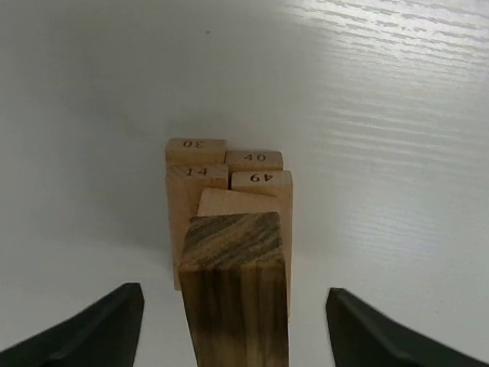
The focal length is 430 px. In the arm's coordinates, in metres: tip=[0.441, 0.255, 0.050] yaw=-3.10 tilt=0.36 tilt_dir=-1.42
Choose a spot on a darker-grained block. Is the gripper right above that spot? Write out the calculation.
Darker-grained block: at (234, 324)
Spot straight below the gripper: (231, 293)
Offset right in the image ≈ 0.002 m
Offset up in the image ≈ 0.009 m (measured in the arm's xy plane; from this camera angle, the point appears below the landing spot)
Image right, in the arm's axes = (cos(yaw), sin(yaw)) = (cos(-3.10), sin(-3.10)) = (-0.999, -0.042)
Image up, in the arm's axes = (-sin(yaw), cos(yaw)) = (0.042, -0.999)
Move = offset right · image right + offset up · image up = 0.002 · (-0.999, -0.042) + 0.009 · (0.042, -0.999) = (-0.002, -0.009) m
Goal = tip + move = (0.441, 0.255) + (-0.002, -0.009) = (0.439, 0.246) m
Length of the move = √((-0.002)² + (-0.009)²) = 0.009 m
Lined up (within 0.02 m)? 0.009 < 0.02, so yes
